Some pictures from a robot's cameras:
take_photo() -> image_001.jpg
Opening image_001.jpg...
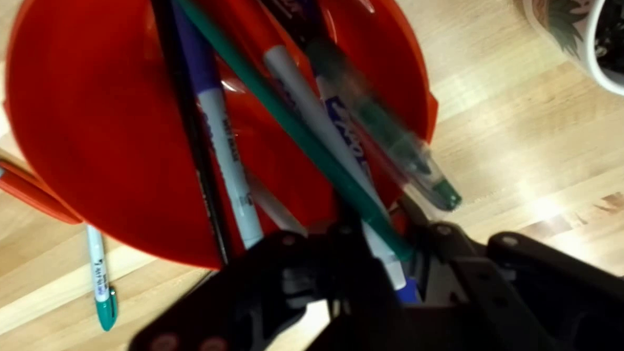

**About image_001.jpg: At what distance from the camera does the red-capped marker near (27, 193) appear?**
Maybe 23.0 centimetres.

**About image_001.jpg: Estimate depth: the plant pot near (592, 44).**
Maybe 14.4 centimetres.

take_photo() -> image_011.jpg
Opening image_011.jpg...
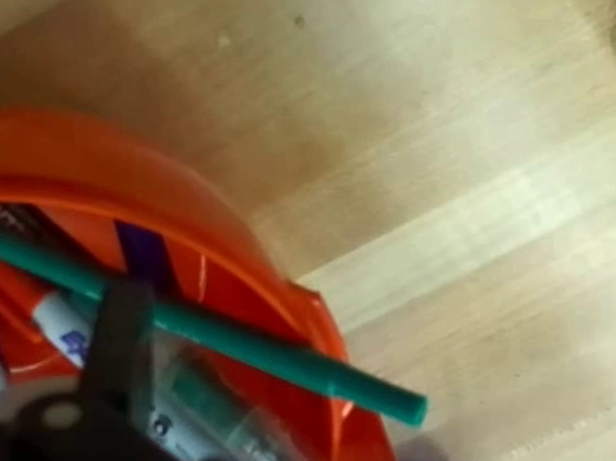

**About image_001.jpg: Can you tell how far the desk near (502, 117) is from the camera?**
23.3 centimetres, roughly.

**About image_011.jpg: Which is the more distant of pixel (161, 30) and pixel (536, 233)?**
Pixel (536, 233).

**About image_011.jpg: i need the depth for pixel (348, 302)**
It's about 29.0 centimetres away.

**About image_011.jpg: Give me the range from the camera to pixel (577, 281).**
It's 30.0 centimetres away.

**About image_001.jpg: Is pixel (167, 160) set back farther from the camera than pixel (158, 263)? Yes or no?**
no

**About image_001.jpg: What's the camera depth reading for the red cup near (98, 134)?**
I'd say 17.0 centimetres.

